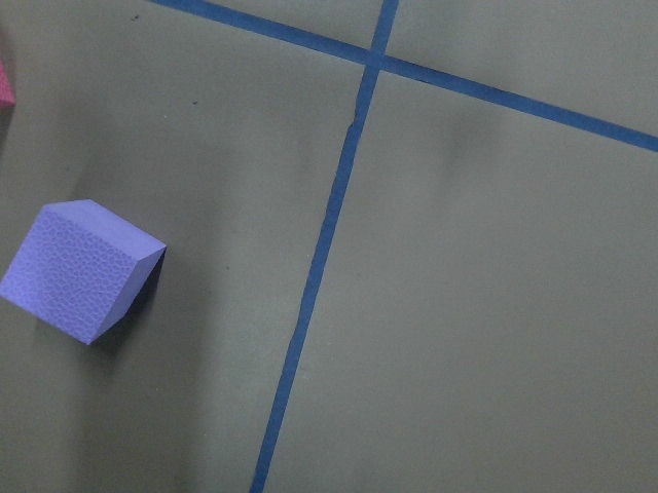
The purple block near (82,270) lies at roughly 10.7 inches from the camera.
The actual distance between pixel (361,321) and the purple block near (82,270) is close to 7.2 inches.
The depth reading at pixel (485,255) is 13.4 inches.
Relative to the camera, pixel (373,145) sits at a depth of 12.8 inches.
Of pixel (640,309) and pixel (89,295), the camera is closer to pixel (89,295).
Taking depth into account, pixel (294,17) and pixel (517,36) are 5.9 inches apart.
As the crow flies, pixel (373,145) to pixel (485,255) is 4.4 inches.
